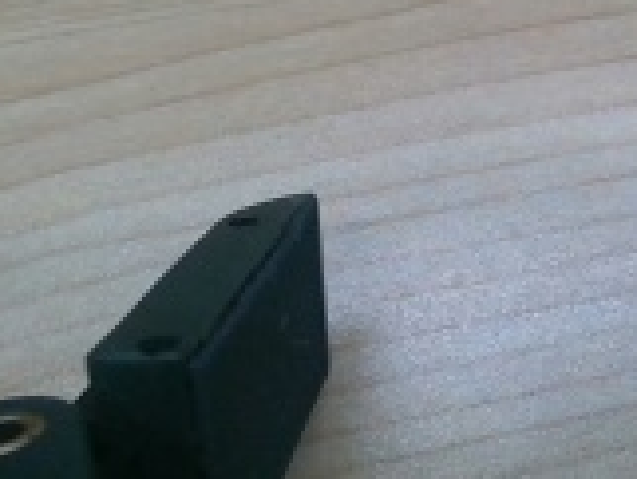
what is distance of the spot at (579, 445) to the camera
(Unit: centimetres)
10 centimeters
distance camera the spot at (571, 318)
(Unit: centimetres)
11 centimeters
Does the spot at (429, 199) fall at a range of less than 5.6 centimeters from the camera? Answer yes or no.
no
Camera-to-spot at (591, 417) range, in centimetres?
10 centimeters
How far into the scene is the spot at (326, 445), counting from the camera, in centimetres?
11 centimeters
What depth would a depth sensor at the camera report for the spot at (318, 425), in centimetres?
11 centimeters
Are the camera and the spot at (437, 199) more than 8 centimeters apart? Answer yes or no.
yes
